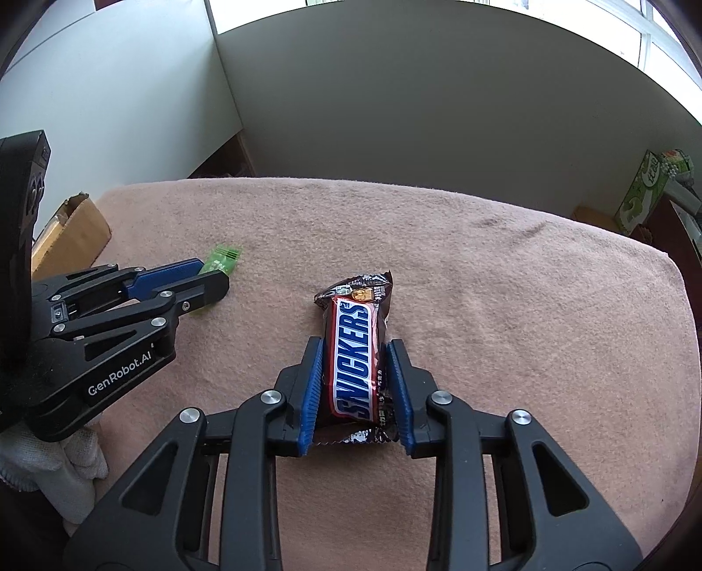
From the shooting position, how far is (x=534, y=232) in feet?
0.515

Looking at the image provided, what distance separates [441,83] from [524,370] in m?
0.565

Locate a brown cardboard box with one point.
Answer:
(73, 229)

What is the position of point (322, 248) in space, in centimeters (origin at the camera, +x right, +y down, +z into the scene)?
(-1.9, -1.8, 17.0)

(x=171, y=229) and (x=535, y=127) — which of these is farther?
(x=535, y=127)

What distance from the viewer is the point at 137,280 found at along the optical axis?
123mm

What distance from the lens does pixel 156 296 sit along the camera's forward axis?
4.39 inches

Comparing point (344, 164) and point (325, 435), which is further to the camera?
point (344, 164)

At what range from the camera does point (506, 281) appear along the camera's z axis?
139mm

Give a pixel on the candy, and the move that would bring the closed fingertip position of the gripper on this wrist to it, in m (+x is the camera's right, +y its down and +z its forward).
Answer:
[225, 255], offset (-0.090, -0.052, 0.044)

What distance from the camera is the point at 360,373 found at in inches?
4.04

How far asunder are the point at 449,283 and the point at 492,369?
5.3 cm

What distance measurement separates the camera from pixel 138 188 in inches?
11.23

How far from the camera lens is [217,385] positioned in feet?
0.407

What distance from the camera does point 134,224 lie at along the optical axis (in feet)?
0.752

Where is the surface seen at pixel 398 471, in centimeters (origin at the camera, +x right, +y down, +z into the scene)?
(2.0, 8.4, 9.3)

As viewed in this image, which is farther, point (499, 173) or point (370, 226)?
point (499, 173)

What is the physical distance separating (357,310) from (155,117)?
63.1cm
